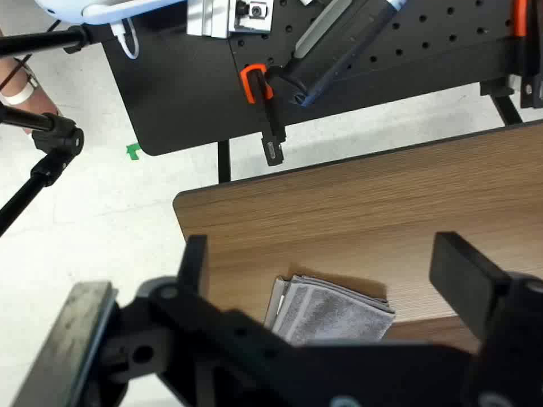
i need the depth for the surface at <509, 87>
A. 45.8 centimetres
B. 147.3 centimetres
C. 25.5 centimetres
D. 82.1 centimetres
A.
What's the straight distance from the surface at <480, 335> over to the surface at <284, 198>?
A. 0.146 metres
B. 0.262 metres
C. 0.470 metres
C.
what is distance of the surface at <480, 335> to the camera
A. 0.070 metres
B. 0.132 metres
B.
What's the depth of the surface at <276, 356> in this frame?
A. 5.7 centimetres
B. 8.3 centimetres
B.
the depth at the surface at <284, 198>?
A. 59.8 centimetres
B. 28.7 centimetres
A.
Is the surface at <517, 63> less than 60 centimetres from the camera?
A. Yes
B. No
A.
